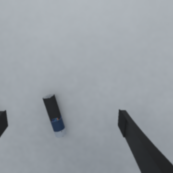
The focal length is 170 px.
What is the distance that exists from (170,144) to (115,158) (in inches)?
2.51

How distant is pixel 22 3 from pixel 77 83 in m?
0.103

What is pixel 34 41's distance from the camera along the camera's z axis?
0.186 metres

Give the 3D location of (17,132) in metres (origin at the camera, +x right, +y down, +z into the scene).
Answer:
(-0.090, 0.060, 0.221)

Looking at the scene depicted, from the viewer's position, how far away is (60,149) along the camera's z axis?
22.2 centimetres

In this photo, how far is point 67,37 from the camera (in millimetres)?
182

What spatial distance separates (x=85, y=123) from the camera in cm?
20.8

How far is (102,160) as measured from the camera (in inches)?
8.68

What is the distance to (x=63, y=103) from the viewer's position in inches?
8.02

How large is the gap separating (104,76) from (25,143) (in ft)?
0.450

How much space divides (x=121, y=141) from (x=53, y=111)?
8.9cm

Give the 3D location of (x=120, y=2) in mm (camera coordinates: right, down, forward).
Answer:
(32, -80, 169)

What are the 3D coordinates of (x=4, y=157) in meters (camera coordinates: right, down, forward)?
(-0.116, 0.100, 0.235)

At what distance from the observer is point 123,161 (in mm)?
218

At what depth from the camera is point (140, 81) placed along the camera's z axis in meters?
0.189

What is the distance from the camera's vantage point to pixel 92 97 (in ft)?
0.650
